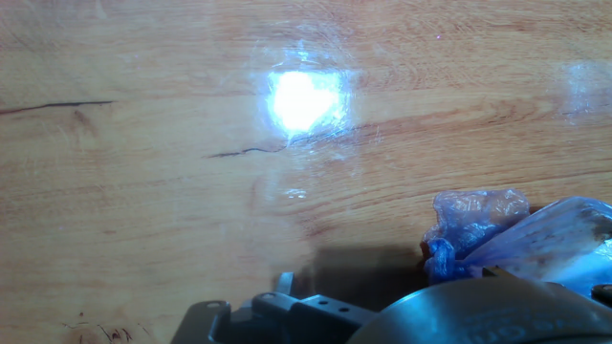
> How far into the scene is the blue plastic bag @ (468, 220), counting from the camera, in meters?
Its depth is about 0.412 m.
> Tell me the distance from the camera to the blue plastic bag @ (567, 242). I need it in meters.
The blue plastic bag @ (567, 242) sits about 0.307 m away.
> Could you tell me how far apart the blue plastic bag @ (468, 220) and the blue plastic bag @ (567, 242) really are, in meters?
It comes to 0.110 m.
